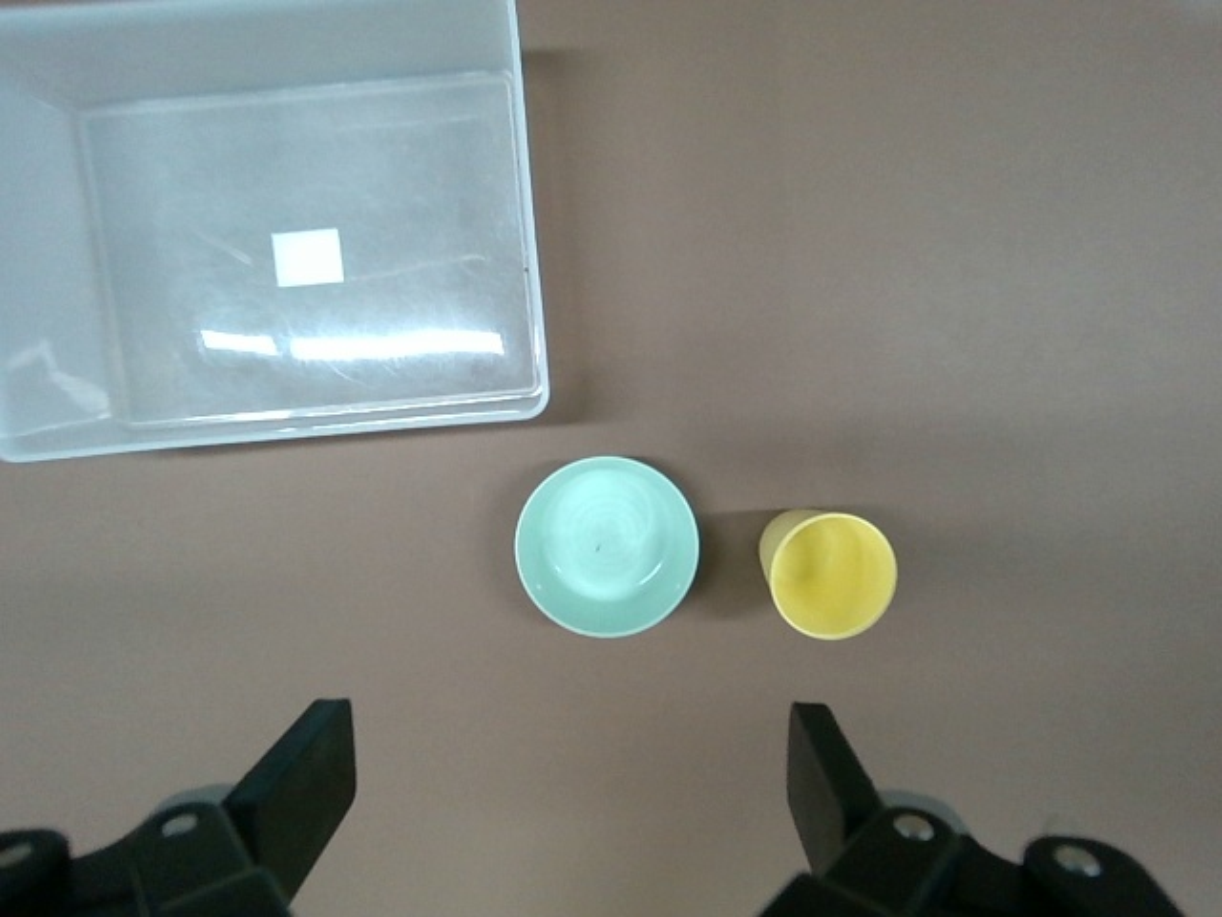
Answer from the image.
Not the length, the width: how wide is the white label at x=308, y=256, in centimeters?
4 cm or so.
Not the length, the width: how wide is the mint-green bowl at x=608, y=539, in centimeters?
12 cm or so.
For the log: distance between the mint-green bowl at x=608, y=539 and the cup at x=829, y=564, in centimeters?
That's roughly 16 cm.
